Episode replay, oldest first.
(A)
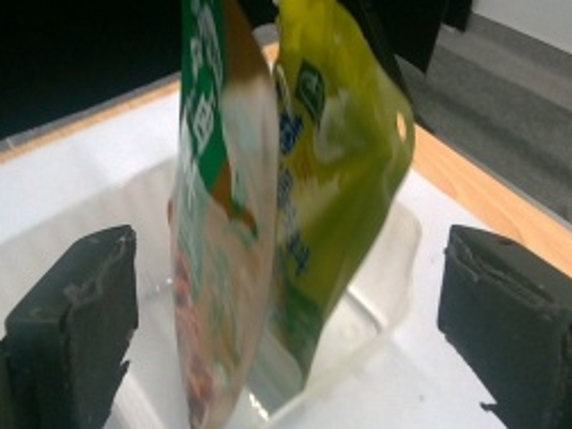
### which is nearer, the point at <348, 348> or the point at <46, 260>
Should be the point at <46, 260>.

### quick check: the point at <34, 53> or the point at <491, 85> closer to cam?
The point at <34, 53> is the nearer one.

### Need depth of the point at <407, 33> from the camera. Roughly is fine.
Estimated at 1.3 m.

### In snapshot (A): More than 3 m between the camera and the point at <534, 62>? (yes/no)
no

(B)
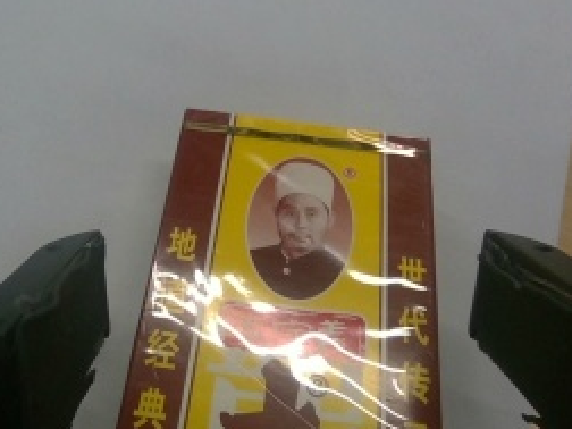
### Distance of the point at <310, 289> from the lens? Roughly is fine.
Estimated at 0.1 m.

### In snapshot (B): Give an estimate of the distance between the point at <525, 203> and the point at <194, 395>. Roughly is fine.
Straight line: 0.1 m.

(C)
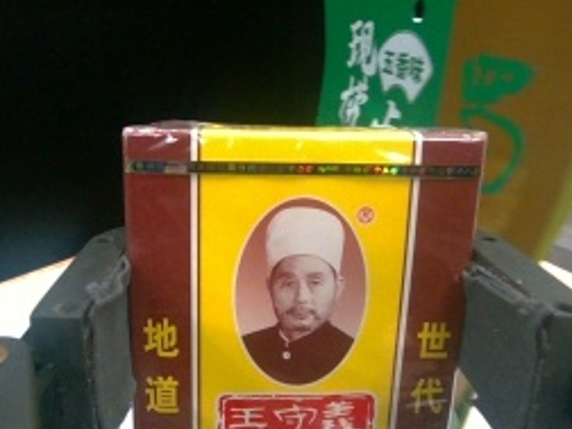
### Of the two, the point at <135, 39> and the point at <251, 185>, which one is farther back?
The point at <135, 39>.

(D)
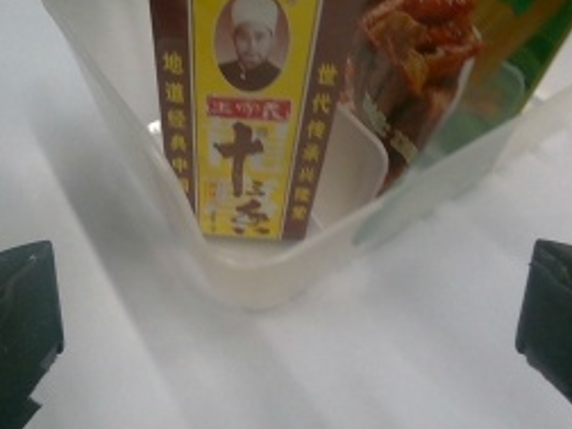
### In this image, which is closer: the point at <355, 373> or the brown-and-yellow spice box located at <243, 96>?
It looks like the brown-and-yellow spice box located at <243, 96> is nearer.

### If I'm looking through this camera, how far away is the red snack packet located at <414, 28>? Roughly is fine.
Roughly 0.2 m from the viewpoint.

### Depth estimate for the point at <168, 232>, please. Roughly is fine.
0.2 m.

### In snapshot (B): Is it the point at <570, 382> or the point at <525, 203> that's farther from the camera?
The point at <525, 203> is deeper.

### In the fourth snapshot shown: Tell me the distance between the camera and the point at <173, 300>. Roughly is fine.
Roughly 0.2 m from the viewpoint.

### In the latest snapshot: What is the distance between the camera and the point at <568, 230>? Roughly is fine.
Close to 0.2 m.

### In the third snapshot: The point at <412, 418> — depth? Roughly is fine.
Somewhere near 0.1 m.

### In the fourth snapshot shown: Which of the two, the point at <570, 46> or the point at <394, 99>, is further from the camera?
The point at <570, 46>, it's more distant.

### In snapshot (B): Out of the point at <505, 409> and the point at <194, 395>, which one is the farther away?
The point at <505, 409> sits farther back.

